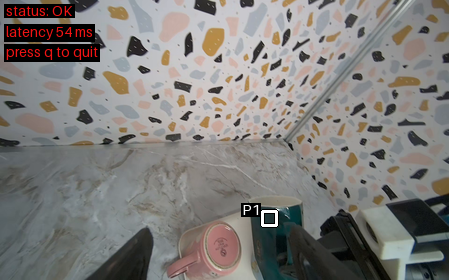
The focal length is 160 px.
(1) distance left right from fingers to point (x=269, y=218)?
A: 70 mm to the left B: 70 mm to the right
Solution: B: 70 mm to the right
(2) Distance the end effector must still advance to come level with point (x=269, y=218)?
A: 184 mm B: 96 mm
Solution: B: 96 mm
